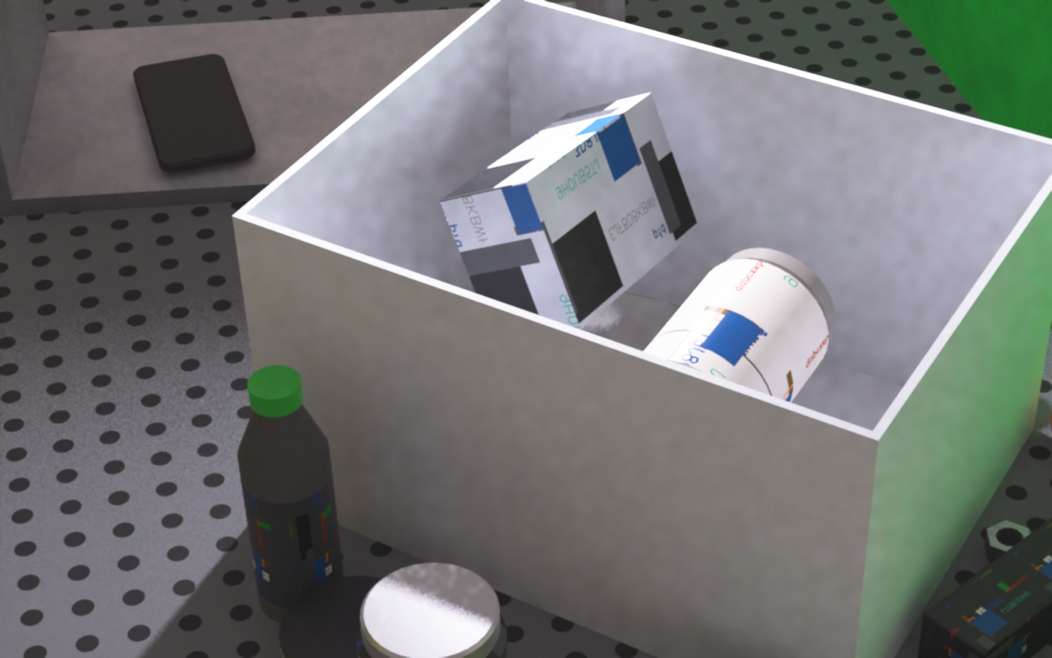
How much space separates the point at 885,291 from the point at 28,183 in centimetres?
66.7

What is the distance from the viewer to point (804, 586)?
1105 millimetres

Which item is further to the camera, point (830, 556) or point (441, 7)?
point (441, 7)

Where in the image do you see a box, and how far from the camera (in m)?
(574, 213), 1.231 m

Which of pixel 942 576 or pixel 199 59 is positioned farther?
pixel 199 59

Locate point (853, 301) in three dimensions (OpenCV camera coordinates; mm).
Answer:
(217, -18, 1368)

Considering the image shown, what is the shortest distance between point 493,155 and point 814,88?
0.251 meters

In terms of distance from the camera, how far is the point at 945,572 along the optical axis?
1.251m

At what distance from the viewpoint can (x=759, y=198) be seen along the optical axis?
1.362m

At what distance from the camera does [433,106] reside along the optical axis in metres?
1.340

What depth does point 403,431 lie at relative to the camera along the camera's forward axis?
1.212 meters

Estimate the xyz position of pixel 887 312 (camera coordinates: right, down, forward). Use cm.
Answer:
(23.8, -1.1, 135.9)

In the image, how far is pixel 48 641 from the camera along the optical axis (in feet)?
4.027

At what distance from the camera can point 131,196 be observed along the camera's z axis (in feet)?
5.165

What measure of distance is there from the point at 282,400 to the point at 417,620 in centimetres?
16.2

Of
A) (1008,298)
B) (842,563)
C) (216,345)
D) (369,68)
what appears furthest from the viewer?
(369,68)

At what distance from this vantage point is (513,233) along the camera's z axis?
1217 millimetres

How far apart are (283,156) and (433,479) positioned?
46.3 cm
